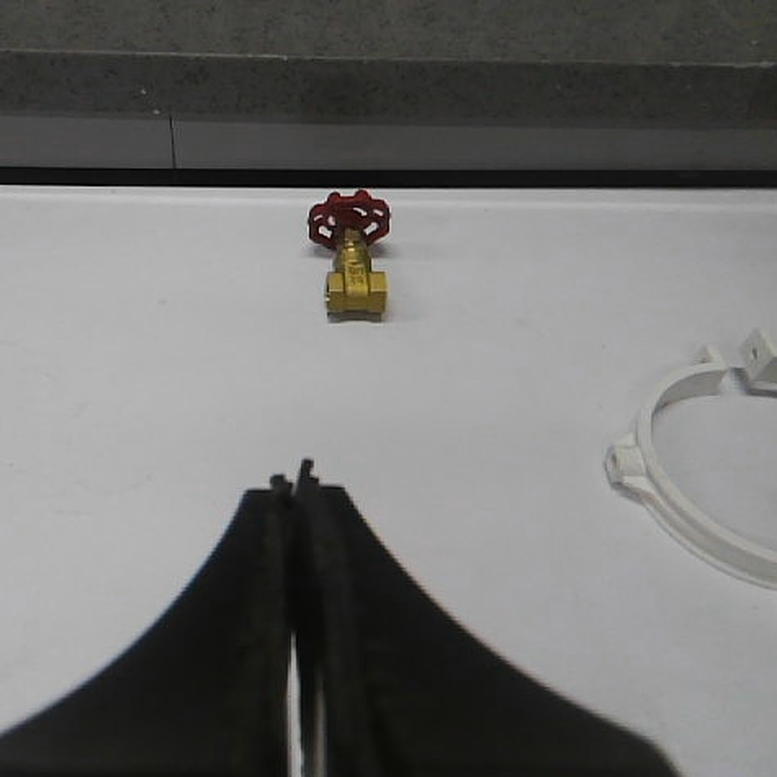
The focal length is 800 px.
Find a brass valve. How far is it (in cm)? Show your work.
Pixel: (347, 224)
Edge pixels: (349, 197), (349, 313)
Apparent size = 313 − 197 = 116 px
Real size ≈ 7.2 cm
Distance = focal length × real size ÷ apparent size = 800 × 7.2 ÷ 116 = 49.7 cm
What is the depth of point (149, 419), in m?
0.418
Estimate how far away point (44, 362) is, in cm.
44.3
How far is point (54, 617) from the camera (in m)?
0.343
